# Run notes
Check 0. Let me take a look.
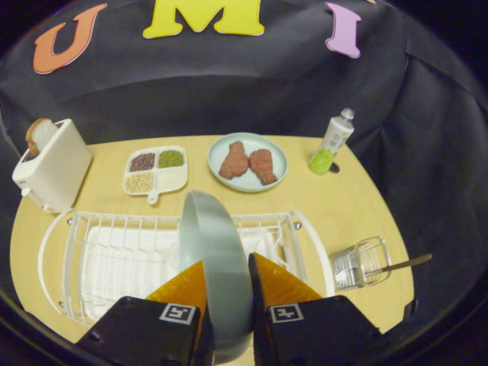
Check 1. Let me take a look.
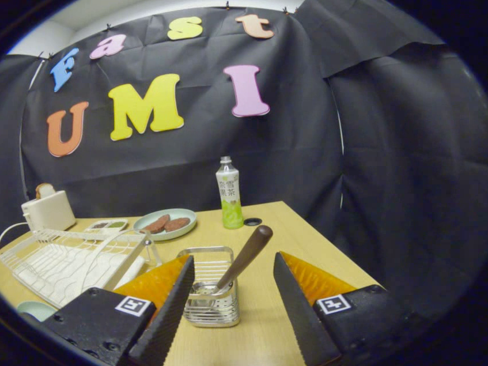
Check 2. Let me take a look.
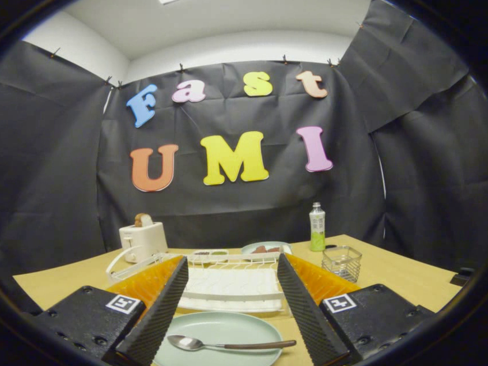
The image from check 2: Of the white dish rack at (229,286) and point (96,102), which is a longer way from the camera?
Point (96,102) is more distant.
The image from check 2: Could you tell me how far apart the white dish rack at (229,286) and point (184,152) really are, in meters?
About 0.872 metres apart.
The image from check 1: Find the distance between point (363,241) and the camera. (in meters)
That's 0.721 metres.
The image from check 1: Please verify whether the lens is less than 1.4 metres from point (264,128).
Yes.
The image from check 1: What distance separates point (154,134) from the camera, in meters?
0.714 metres.
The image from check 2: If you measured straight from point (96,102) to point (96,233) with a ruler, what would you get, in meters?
Around 1.073 metres, point to point.
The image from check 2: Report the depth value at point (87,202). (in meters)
0.838 metres.
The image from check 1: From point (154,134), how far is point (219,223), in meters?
I'd say 0.529 metres.
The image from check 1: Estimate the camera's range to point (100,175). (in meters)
Its depth is about 0.673 metres.
